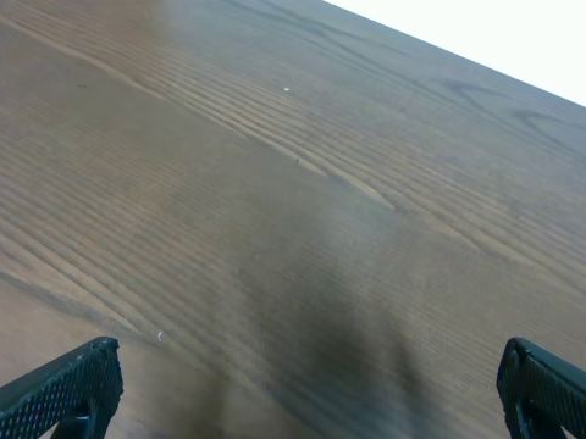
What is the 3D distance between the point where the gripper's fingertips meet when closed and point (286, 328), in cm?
14.3

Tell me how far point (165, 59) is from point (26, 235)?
233 millimetres

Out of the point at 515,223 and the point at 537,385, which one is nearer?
the point at 537,385

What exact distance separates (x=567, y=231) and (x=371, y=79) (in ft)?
0.829

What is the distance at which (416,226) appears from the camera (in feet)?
1.016

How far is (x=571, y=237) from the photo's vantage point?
335mm

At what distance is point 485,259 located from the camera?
0.300 metres

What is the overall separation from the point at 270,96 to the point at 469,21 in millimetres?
323

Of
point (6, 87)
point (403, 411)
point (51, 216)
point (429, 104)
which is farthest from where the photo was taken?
point (429, 104)

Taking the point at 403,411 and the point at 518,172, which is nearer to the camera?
the point at 403,411

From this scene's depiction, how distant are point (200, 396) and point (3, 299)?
0.396 ft

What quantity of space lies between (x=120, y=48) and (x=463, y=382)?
0.416 metres

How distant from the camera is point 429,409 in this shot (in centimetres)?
21.8

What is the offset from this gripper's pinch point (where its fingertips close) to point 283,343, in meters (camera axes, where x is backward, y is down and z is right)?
(-0.133, 0.038, -0.007)

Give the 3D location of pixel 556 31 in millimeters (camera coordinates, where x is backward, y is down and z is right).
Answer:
(-484, -237, 331)

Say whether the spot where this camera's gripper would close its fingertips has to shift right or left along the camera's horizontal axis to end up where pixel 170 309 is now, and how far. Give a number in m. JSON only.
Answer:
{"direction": "left", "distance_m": 0.072}

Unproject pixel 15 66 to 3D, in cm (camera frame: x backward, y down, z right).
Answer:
(-34.8, -13.3, -24.1)

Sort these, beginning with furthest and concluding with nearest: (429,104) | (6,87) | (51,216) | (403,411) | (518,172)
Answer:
1. (429,104)
2. (518,172)
3. (6,87)
4. (51,216)
5. (403,411)

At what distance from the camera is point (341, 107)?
1.311 ft

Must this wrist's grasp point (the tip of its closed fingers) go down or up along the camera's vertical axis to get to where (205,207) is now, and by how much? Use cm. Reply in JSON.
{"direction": "up", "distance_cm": 4.2}

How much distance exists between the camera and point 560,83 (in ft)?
1.689

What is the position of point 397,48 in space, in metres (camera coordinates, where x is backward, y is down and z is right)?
(-0.518, -0.227, 0.138)

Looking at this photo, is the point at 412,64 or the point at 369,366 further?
the point at 412,64

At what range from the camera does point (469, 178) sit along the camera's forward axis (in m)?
0.362

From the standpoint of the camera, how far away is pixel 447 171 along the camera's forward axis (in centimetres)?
36.3

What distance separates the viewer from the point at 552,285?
0.964 feet

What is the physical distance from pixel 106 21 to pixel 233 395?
1.344 feet
